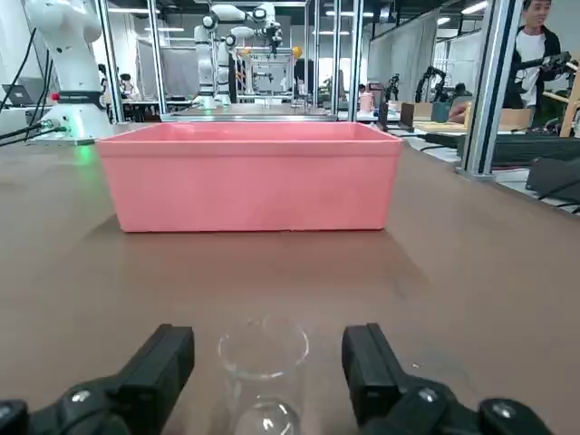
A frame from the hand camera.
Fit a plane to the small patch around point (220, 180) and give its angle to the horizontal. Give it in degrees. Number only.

85

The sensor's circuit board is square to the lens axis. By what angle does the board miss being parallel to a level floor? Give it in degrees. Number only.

70

